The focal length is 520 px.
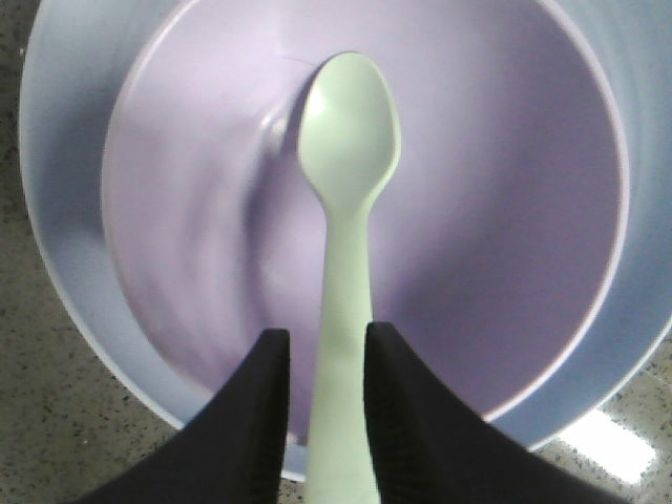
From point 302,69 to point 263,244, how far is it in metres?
0.059

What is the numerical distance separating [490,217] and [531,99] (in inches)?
1.61

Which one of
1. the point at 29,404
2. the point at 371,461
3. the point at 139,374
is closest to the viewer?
the point at 371,461

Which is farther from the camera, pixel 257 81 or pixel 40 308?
pixel 40 308

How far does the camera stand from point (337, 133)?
0.167 meters

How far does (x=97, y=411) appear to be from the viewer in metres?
0.195

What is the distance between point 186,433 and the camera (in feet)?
0.248

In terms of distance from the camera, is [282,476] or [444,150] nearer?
[282,476]

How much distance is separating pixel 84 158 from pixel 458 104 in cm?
12.1

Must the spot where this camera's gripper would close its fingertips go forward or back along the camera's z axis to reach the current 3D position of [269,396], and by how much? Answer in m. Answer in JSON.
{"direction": "back", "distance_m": 0.034}

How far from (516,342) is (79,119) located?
14.8 centimetres

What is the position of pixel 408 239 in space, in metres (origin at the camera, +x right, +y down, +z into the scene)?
(0.028, 0.005, 0.183)

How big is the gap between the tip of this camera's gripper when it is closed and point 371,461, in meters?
0.029

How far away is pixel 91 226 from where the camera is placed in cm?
16.6

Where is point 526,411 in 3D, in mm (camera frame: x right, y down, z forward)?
(69, 65, 183)

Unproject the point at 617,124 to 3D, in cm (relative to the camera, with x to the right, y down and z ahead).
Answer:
(7.2, -2.5, 13.1)

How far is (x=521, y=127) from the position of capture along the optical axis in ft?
0.511

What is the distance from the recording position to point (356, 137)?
0.167m

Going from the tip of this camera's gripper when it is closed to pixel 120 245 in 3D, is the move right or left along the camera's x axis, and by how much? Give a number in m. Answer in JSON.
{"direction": "left", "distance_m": 0.054}

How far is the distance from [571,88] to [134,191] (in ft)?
0.385

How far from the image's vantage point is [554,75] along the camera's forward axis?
13.9 cm

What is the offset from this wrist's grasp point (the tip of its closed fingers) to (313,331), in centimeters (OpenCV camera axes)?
(-0.5, 0.5, 5.2)

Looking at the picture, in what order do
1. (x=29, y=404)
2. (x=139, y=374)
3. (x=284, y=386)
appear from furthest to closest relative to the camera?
1. (x=29, y=404)
2. (x=139, y=374)
3. (x=284, y=386)

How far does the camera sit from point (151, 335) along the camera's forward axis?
0.137 metres

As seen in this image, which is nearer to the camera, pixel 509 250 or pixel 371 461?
pixel 371 461

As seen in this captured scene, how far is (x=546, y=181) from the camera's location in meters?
0.152

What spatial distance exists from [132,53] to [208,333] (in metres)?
0.092
